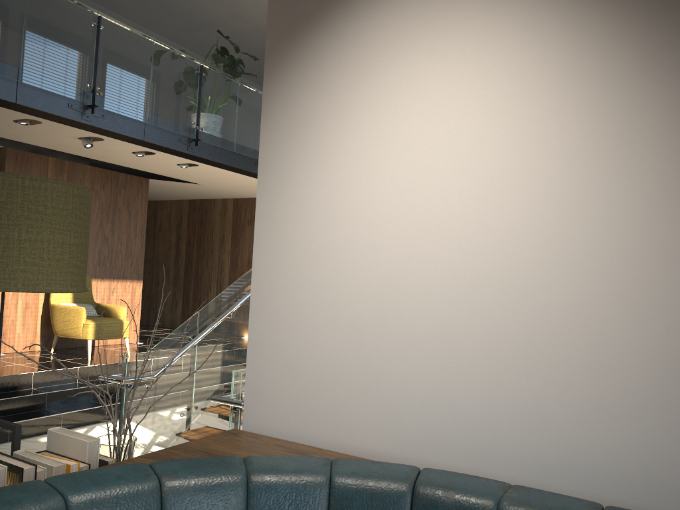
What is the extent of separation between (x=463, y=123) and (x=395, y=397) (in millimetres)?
676

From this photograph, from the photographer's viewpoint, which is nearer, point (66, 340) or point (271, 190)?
point (271, 190)

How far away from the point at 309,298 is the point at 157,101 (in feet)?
19.5

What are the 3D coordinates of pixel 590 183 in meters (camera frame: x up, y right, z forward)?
(0.17, 0.53, 1.24)

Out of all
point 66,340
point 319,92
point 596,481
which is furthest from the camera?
point 66,340

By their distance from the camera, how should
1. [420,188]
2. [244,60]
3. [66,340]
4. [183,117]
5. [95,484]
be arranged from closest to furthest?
[95,484], [420,188], [183,117], [66,340], [244,60]

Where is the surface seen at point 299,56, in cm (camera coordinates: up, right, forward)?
(57, -11, 163)

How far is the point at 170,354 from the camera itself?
5.01 metres

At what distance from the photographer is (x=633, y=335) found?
118cm

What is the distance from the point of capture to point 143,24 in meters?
11.0

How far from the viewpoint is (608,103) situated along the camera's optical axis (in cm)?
123

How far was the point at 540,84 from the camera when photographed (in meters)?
1.30

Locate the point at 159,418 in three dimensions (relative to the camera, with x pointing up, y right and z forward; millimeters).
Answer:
(-1296, -1508, 4926)

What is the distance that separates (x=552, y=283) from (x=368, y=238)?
0.46 meters

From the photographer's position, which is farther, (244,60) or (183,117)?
(244,60)

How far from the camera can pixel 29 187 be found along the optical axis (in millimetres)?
1497

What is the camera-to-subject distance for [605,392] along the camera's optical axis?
3.94 ft

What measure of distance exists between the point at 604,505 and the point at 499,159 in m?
0.76

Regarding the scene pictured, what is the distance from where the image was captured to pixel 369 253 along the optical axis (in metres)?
1.49

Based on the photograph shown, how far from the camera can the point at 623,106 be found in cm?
121

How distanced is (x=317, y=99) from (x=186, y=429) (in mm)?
4288

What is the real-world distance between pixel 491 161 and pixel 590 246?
29cm

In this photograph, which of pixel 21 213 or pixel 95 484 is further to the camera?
pixel 21 213
